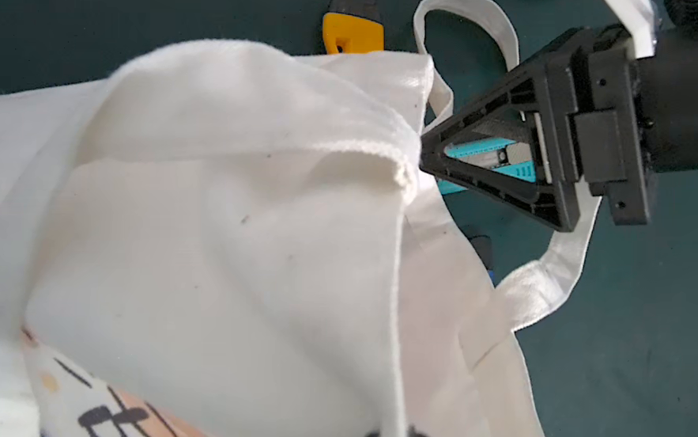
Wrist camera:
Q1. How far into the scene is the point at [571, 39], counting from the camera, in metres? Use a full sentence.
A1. In this image, the depth of the point at [571, 39] is roughly 0.201 m.

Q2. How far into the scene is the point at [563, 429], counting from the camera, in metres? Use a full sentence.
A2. In this image, the depth of the point at [563, 429] is roughly 0.359 m.

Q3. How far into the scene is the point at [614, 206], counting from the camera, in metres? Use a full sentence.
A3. In this image, the depth of the point at [614, 206] is roughly 0.187 m.

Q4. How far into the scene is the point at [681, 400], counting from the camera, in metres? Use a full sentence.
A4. In this image, the depth of the point at [681, 400] is roughly 0.403 m.

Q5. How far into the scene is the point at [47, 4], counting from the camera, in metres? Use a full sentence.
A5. In this image, the depth of the point at [47, 4] is roughly 0.267 m.

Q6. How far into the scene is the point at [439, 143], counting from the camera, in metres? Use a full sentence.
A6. In this image, the depth of the point at [439, 143] is roughly 0.247 m.

